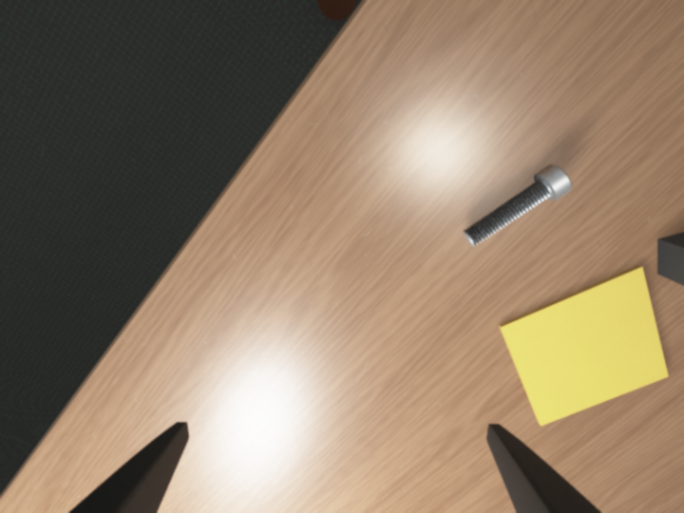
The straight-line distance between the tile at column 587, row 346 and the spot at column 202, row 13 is 97.8 cm.
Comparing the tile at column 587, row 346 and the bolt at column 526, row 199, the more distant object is the tile.
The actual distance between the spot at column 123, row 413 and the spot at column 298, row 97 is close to 24.8 cm.
